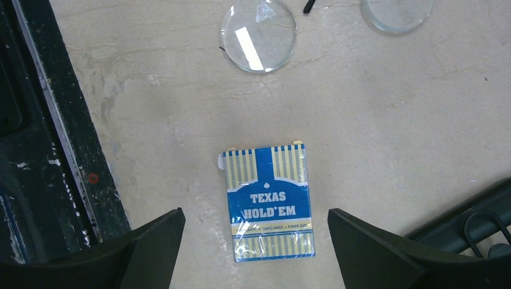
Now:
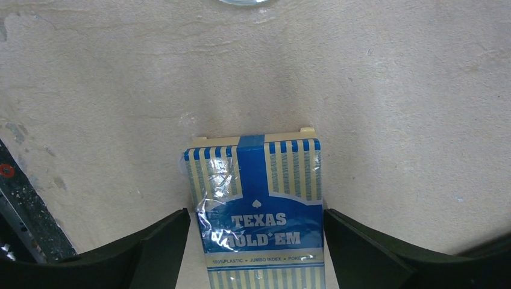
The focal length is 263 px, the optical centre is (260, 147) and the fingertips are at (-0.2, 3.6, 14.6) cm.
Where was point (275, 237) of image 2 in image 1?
[279, 210]
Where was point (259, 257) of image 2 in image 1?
[268, 226]
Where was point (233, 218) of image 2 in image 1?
[251, 196]
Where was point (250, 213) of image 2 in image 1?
[262, 192]
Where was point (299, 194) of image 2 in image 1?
[293, 178]
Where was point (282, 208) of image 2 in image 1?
[283, 188]
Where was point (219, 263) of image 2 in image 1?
[240, 231]
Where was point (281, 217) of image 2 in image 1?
[282, 194]
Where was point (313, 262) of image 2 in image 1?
[304, 229]
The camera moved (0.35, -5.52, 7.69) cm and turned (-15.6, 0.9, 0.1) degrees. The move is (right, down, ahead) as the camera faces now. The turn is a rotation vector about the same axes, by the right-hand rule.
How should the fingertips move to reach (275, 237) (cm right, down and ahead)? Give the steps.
In image 1: (279, 210)
Lens distortion: small
Without the rotation = (279, 210) rotated by (15.6, -0.9, -0.1) degrees = (274, 137)
Shift in y = 137 − 237 = -100 px
Pixels from centre = 137 − 147 = -10 px
Depth = (focal length × move down − pixels from centre × move ahead) ÷ shift = (263 × (-5.52) − (-10) × 7.69) ÷ (-100) = (-1451.76 − (-76.9)) ÷ (-100) = -1374.86 ÷ (-100) = 13.7 cm
Right of the camera = (x − centre x) × depth ÷ focal length = (275 − 260) × 13.7 ÷ 263 = 0.8 cm
Down from the camera = (y − centre y) × depth ÷ focal length = (237 − 147) × 13.7 ÷ 263 = 4.7 cm
Offset = (right, down, depth) − fingertips = (0.8, 4.7, 13.7) − (-0.2, 3.6, 14.6) = (1.0, 1.1, -0.9) cm
Is that point where the fingertips would close? yes
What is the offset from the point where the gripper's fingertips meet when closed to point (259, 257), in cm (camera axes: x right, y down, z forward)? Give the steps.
In image 1: (268, 226)
Lens distortion: small
Without the rotation = (268, 226) rotated by (15.6, -0.9, -0.1) degrees = (264, 152)
Shift in y = 152 − 257 = -105 px
Pixels from centre = 152 − 147 = 5 px
Depth = (focal length × move down − pixels from centre × move ahead) ÷ shift = (263 × (-5.52) − 5 × 7.69) ÷ (-105) = (-1451.76 − 38.45) ÷ (-105) = -1490.21 ÷ (-105) = 14.2 cm
Right of the camera = (x − centre x) × depth ÷ focal length = (259 − 260) × 14.2 ÷ 263 = -0.1 cm
Down from the camera = (y − centre y) × depth ÷ focal length = (257 − 147) × 14.2 ÷ 263 = 5.9 cm
Offset = (right, down, depth) − fingertips = (-0.1, 5.9, 14.2) − (-0.2, 3.6, 14.6) = (0.1, 2.3, -0.4) cm
Is that point where the fingertips would close? maybe
